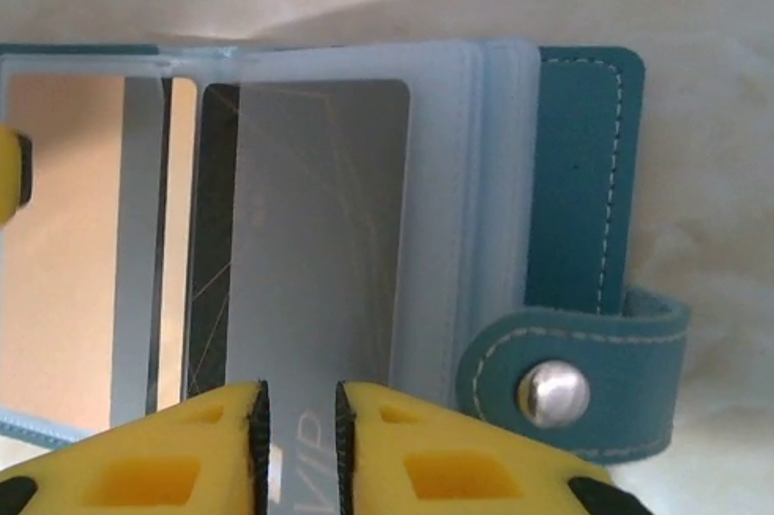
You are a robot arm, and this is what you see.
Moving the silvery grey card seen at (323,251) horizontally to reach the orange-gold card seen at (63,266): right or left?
left
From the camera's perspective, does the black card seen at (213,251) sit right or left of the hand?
left
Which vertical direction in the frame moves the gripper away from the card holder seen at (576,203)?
down
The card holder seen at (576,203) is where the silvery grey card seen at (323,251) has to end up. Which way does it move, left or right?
right
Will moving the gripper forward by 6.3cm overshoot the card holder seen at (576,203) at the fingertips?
yes
